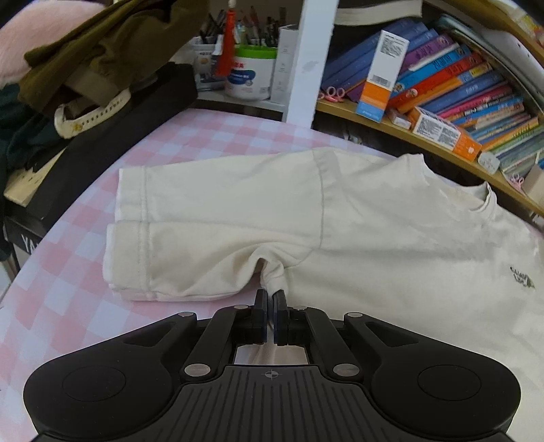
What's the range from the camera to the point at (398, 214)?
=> Roughly 10.1 inches.
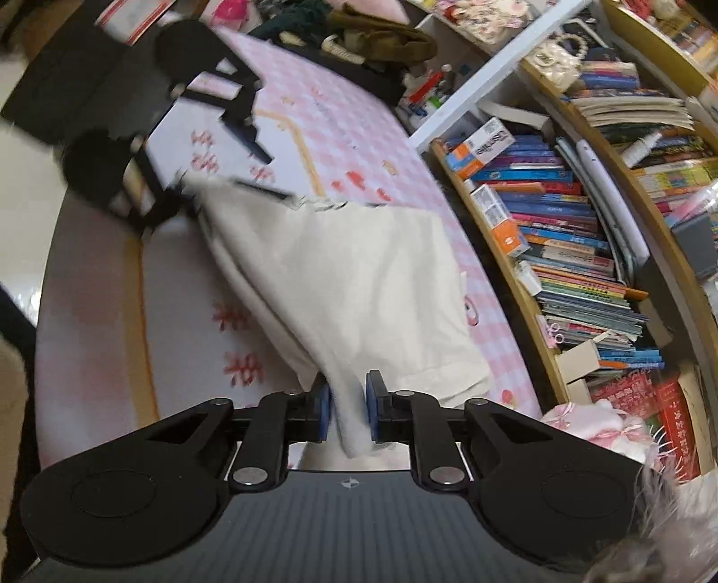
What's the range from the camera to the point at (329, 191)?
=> Roughly 14.6 inches.
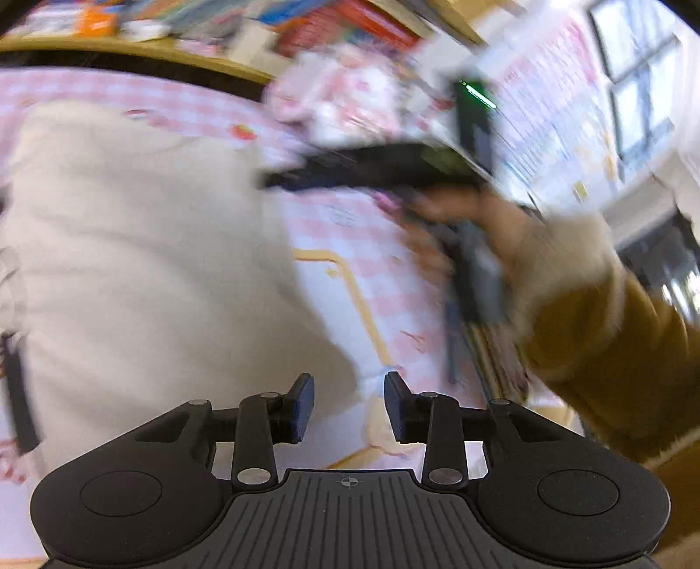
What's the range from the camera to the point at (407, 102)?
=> Roughly 23.5 inches.
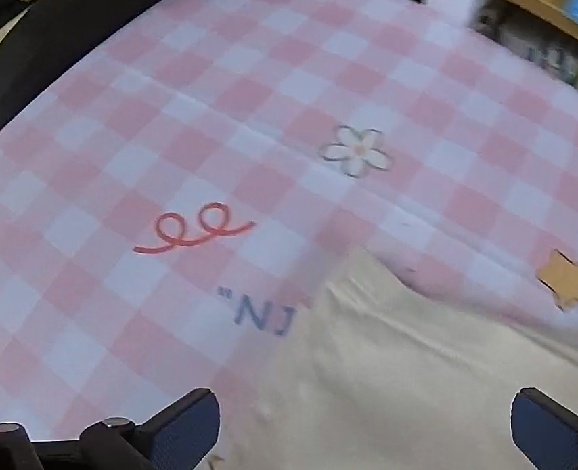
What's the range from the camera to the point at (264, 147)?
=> Roughly 11.4 inches.
